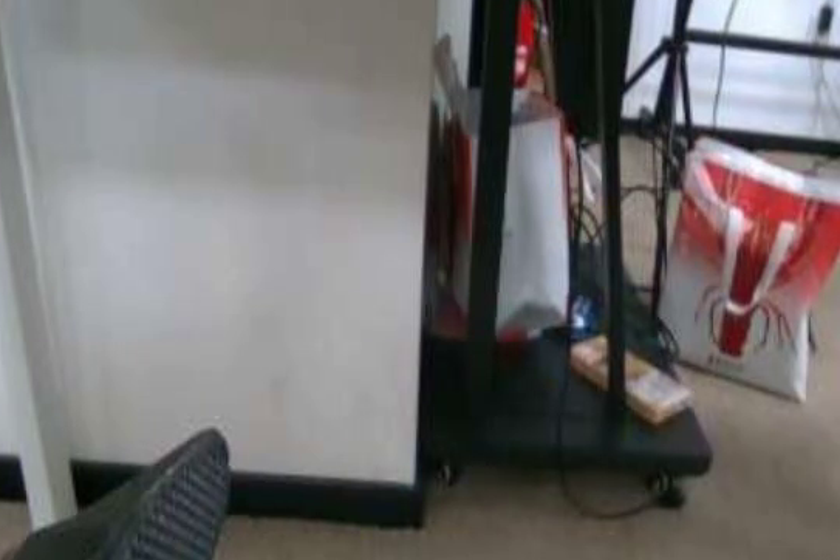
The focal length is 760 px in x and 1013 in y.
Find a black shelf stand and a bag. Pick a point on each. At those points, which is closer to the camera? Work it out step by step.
Black shelf stand: pixel (500, 402), depth ≈ 109.9 cm
Bag: pixel (763, 228), depth ≈ 129.2 cm
Comparison: 109.9 < 129.2
Closer: black shelf stand
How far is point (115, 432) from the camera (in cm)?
93.3
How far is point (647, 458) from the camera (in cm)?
104.4
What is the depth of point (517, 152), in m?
1.06
